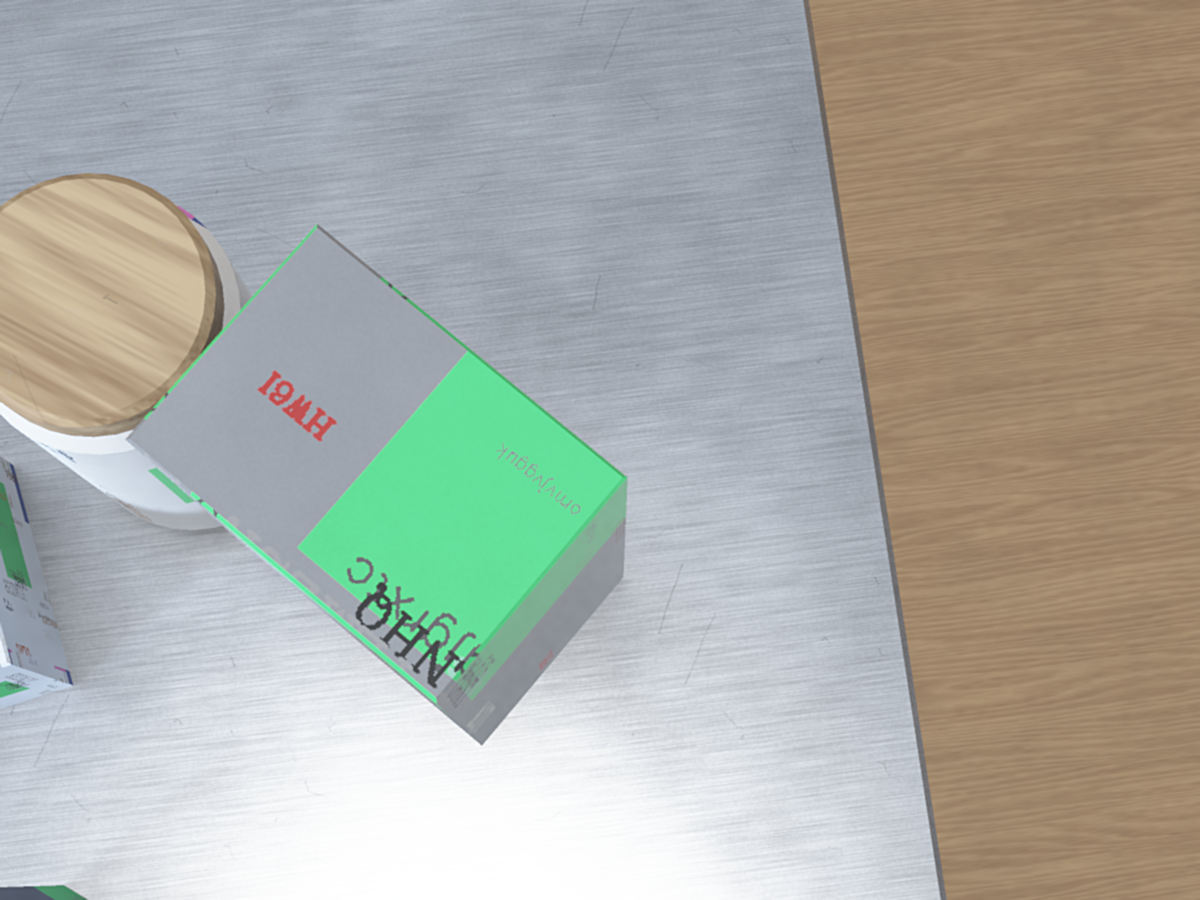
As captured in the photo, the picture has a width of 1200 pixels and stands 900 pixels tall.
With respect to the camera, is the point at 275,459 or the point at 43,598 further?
the point at 43,598

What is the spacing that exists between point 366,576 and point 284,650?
0.163 m

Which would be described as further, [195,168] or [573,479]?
[195,168]

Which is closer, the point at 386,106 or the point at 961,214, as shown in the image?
the point at 386,106

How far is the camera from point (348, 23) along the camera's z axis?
2.089 ft

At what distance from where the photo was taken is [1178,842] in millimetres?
1238

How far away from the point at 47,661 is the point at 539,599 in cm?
17.6

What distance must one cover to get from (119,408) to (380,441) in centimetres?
6.4

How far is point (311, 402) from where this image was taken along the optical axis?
0.453 metres

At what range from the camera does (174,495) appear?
0.549m

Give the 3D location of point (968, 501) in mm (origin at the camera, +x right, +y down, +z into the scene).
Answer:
(220, 31, 1277)

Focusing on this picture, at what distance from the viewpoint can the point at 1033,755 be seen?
1248mm

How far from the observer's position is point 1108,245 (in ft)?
4.289

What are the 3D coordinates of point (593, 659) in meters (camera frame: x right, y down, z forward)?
(-0.002, 0.059, 0.600)

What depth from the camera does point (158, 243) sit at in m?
0.480

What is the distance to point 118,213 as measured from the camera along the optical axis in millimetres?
482

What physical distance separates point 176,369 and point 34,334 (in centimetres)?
3.3
